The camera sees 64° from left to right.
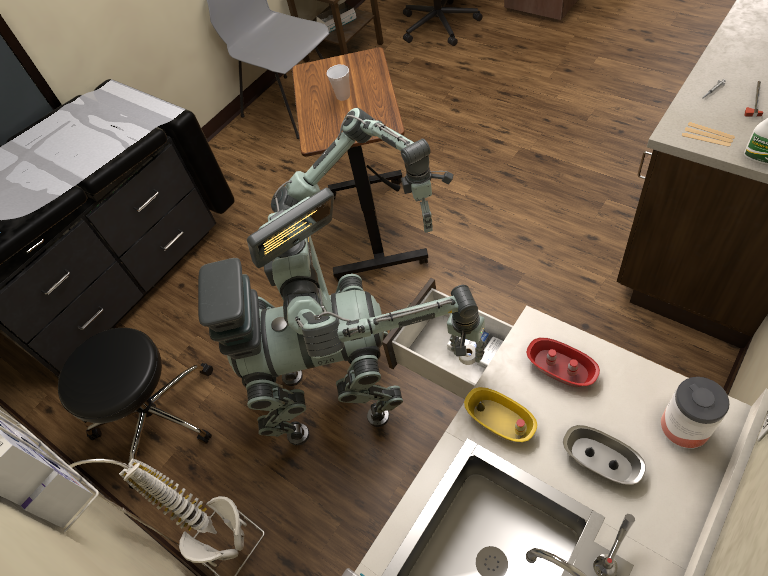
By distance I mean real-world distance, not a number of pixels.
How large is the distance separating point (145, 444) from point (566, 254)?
2.086m

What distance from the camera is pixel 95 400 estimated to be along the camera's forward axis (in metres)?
2.262

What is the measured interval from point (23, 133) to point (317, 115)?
1360mm

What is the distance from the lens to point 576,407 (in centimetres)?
159.2

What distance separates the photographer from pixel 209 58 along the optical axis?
11.730 feet

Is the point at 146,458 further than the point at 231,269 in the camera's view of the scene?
Yes

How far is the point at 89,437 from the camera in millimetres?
2676

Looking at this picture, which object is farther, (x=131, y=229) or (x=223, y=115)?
(x=223, y=115)

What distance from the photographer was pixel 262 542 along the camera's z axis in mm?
2355

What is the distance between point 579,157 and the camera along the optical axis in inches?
129.67

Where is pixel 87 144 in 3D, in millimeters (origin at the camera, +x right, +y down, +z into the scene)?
(-1278, -619, 2669)

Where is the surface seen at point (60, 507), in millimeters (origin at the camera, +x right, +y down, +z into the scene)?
(-623, 423, 1192)

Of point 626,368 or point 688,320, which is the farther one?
point 688,320

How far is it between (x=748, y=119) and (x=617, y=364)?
1.041 m

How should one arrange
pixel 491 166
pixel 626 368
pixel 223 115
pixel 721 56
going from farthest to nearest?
pixel 223 115 → pixel 491 166 → pixel 721 56 → pixel 626 368

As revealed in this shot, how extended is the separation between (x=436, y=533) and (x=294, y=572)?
92.5cm

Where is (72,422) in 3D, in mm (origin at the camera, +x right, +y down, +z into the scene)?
(-1398, 604, 2778)

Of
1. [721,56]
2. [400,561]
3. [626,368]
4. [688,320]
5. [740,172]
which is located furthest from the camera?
[688,320]

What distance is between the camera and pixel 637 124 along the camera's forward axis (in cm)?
337.7

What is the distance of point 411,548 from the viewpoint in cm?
144.6

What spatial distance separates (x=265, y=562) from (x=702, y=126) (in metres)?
2.180

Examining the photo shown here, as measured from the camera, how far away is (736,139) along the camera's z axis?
2.004 metres

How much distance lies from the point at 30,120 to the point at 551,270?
251.6 cm
